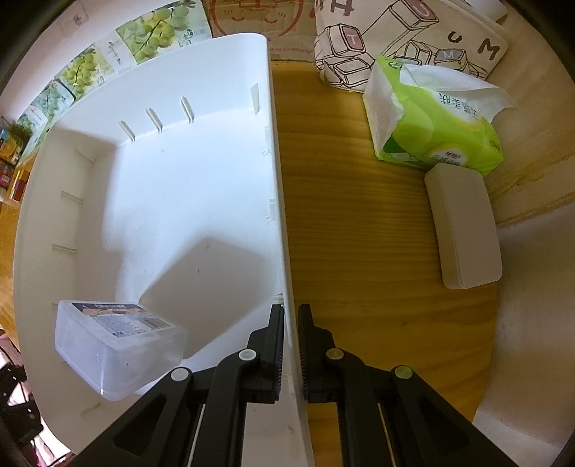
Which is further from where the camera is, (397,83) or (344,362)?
(397,83)

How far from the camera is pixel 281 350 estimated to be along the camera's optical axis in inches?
3.16

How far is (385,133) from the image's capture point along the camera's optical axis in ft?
0.50

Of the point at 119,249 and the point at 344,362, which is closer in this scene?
the point at 344,362

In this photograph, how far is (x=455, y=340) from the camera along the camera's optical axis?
15.3cm

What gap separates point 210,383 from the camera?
0.07 meters

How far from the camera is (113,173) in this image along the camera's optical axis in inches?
6.77

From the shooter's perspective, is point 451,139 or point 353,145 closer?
point 451,139

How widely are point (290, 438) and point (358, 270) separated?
0.15 metres

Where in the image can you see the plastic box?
(119, 352)

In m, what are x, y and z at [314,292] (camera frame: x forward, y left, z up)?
(0.160, -0.017, -0.029)

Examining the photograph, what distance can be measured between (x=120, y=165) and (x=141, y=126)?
1.84 inches

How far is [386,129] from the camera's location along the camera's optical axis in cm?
14.8

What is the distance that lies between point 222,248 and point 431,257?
0.17m

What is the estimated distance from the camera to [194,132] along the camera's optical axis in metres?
0.18

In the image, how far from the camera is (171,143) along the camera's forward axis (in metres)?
0.18

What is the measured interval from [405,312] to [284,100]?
0.756ft

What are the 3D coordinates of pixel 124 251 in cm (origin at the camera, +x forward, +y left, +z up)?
(16.4, 15.5, 0.1)
